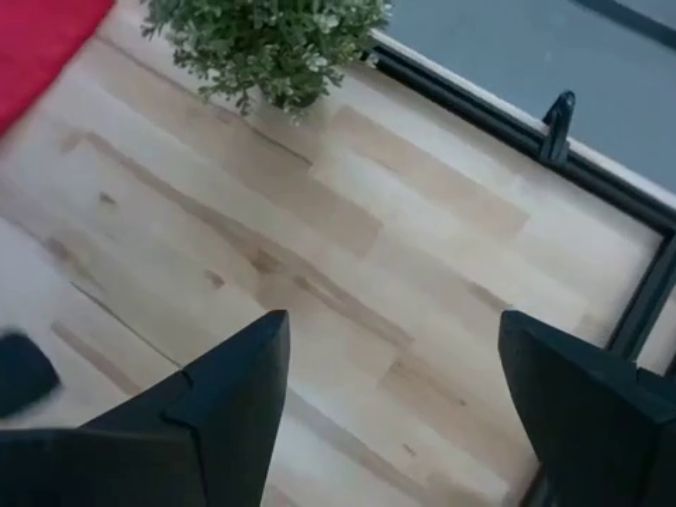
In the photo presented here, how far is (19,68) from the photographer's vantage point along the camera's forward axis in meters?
0.518

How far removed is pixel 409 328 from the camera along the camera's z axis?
420mm

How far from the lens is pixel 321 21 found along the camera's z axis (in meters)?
0.312

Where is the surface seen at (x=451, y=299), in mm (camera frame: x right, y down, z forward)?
(107, 43, 425)

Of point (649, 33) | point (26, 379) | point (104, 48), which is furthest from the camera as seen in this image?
point (649, 33)

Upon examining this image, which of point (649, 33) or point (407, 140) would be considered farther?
point (649, 33)

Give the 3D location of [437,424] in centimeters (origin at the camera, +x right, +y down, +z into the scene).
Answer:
(8.8, 15.0, 39.6)

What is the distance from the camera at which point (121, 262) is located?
1.498 ft

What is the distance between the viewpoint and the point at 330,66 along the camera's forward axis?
367mm

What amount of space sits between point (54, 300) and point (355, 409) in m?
0.305

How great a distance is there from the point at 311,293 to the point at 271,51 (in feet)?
0.695

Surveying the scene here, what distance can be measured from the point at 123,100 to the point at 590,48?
1.601 meters

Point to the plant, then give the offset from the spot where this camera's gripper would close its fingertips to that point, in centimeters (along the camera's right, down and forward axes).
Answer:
(261, 42), offset (-7.2, -17.4, 23.1)

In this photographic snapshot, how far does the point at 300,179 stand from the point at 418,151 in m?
0.124

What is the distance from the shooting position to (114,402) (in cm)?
42.1

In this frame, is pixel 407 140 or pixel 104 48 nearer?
pixel 407 140

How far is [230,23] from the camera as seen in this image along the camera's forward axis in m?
0.327

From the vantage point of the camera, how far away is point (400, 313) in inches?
16.73
